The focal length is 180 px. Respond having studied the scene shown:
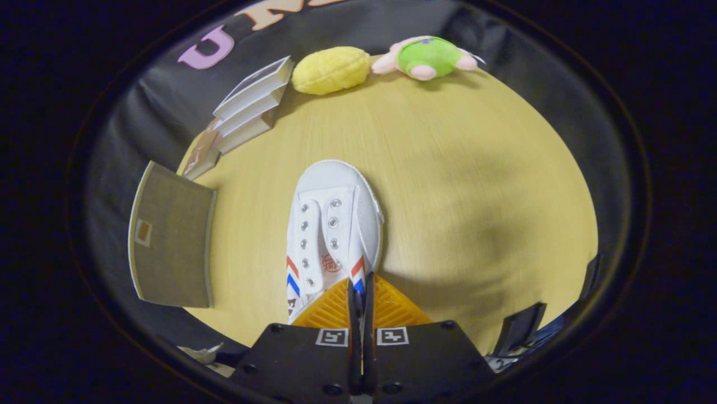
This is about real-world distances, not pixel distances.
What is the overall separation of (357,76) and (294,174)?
0.813ft

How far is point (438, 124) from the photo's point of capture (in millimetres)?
220

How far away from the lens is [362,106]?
27.1cm

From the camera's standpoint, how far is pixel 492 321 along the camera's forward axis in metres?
0.123

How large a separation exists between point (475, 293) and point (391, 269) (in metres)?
0.096

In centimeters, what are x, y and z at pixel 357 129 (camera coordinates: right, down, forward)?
(-0.8, -13.7, 25.5)

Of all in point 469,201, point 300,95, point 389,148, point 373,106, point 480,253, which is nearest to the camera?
point 480,253

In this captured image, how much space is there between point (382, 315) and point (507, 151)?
0.264 m

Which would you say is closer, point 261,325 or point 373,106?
point 261,325

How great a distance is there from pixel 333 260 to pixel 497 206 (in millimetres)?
184

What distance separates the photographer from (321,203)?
16.3 centimetres

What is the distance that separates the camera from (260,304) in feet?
0.646

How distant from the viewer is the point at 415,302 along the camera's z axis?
0.156 m

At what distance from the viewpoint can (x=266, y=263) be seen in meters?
0.216

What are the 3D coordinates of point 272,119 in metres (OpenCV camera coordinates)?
(-0.194, -0.223, 0.318)

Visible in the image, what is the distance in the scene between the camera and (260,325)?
18.5 cm

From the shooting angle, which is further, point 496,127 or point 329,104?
point 329,104

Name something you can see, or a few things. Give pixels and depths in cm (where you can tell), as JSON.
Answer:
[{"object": "white canvas shoe", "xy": [330, 224], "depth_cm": 15.1}, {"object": "yellow plush", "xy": [330, 70]}, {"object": "grey-brown storage box", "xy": [171, 241]}, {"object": "wooden table", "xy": [459, 168], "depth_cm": 19.3}]
